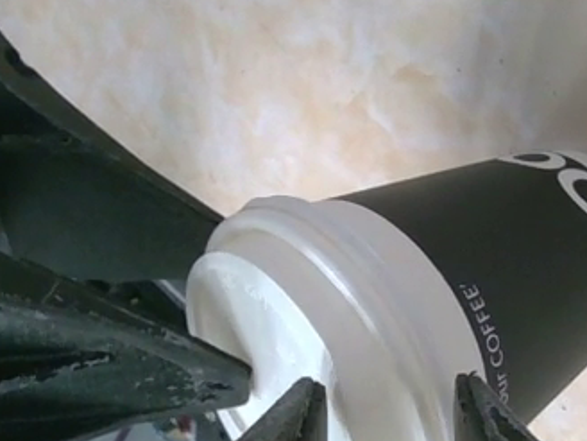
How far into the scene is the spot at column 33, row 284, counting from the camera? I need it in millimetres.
167 mm.
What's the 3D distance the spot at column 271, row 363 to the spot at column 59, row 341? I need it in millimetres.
45 mm.
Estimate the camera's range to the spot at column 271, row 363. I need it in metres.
0.173 m.
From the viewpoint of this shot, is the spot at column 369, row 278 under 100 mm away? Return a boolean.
False
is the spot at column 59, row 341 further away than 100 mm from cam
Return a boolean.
True
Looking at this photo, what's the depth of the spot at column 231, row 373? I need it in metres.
0.184 m.
